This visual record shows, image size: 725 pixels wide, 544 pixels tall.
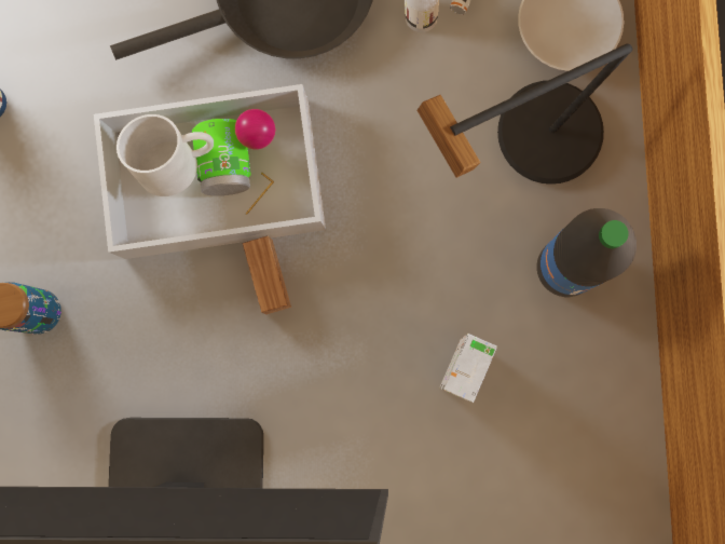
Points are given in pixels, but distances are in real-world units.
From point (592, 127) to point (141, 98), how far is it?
67.7cm

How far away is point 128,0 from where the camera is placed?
4.532 feet

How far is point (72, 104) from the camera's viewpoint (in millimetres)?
1366

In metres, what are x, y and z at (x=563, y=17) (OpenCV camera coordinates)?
(0.305, -0.385, 1.338)

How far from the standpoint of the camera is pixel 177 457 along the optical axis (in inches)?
50.62

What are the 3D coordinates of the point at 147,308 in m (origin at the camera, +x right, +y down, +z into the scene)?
(-0.316, 0.053, 1.324)

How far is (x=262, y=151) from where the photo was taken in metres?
1.34

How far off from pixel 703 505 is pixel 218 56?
0.93m

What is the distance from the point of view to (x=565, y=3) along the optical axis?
4.399 feet

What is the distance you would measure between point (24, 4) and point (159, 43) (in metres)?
0.25

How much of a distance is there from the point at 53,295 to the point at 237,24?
48.4 cm

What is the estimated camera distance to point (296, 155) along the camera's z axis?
1.34 metres

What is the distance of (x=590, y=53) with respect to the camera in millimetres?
1323

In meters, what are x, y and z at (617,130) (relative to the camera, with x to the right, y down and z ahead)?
(0.381, -0.212, 1.318)

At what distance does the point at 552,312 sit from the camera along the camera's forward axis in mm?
1291

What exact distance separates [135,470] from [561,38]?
89.2 centimetres

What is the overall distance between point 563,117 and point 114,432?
78.3cm

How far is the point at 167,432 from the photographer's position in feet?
4.23
